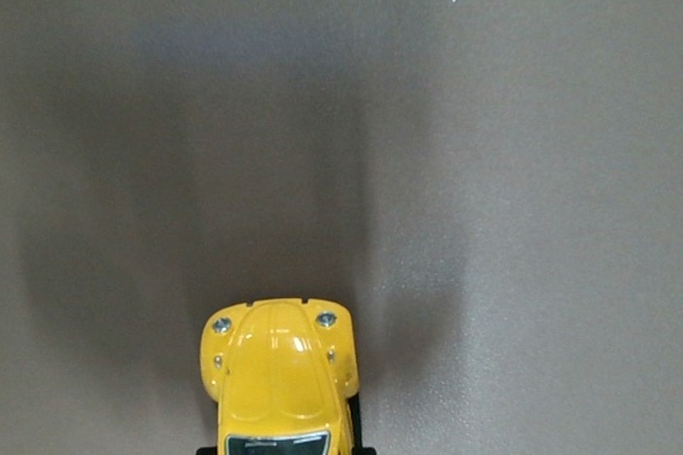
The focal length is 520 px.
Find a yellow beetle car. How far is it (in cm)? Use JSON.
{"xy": [280, 440], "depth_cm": 13.7}
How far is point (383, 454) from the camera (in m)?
0.167
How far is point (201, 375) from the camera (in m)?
0.151
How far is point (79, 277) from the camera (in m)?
0.158
